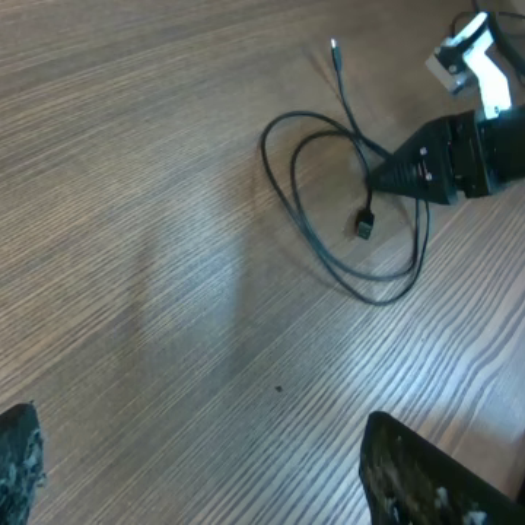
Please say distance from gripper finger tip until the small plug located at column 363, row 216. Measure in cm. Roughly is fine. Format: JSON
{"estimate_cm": 37}
